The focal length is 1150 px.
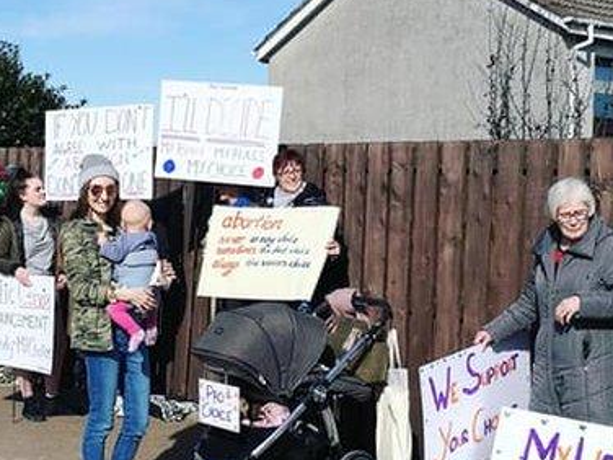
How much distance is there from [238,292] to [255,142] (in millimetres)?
1265

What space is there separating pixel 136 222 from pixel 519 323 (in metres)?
2.07

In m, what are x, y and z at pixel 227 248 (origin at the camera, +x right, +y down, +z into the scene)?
(-0.52, 0.12, 7.59)

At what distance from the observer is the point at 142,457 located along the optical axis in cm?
768

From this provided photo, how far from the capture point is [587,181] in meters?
6.41

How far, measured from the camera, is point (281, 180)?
7.87 m

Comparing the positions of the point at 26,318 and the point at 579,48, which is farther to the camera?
the point at 579,48

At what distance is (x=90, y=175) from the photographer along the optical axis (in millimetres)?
6290

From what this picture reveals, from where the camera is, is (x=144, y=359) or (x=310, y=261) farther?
(x=310, y=261)

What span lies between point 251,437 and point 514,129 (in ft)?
51.5

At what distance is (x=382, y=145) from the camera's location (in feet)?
25.0

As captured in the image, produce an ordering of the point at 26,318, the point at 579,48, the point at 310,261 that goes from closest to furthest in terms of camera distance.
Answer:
the point at 310,261, the point at 26,318, the point at 579,48

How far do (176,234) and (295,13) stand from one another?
17.4 meters

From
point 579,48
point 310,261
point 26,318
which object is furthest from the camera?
point 579,48

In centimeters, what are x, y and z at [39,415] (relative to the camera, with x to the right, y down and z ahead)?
(-206, 144, 874)

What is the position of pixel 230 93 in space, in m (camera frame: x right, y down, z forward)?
(-0.54, -0.96, 8.13)

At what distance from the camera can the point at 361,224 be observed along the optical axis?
772 centimetres

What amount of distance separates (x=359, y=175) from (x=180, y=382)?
2.52 metres

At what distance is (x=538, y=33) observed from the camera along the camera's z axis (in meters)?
21.5

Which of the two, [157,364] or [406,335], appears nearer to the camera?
[406,335]

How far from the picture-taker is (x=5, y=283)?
8830 mm

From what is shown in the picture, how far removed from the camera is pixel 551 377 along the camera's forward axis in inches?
229

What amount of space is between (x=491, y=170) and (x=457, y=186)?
27 centimetres
